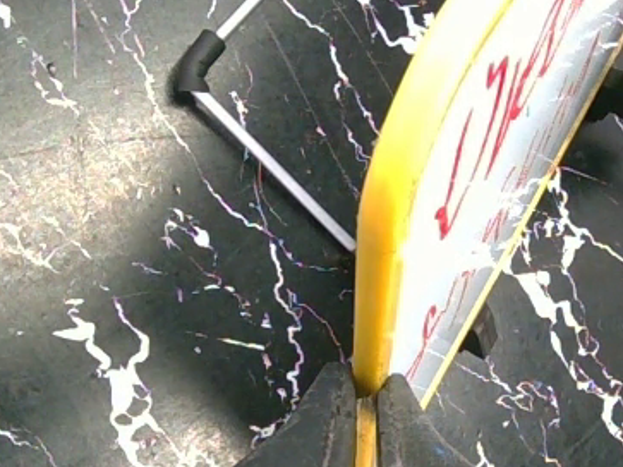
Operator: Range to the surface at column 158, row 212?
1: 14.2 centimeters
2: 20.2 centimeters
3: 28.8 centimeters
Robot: 3
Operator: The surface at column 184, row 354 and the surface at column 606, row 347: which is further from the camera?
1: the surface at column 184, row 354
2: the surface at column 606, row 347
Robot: 2
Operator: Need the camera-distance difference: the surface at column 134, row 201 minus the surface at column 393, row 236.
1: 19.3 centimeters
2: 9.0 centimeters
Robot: 1
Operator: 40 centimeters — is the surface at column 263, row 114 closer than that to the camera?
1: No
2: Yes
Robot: 2
